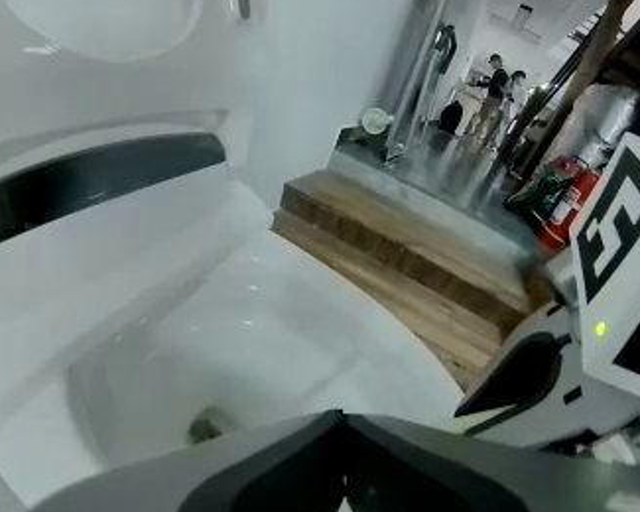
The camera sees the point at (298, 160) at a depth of one hundred ten centimetres.
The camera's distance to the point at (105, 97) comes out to twenty centimetres.
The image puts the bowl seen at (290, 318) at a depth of forty-two centimetres.
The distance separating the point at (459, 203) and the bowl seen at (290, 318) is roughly one hundred seventeen centimetres.
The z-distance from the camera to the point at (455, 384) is thirty-one centimetres.
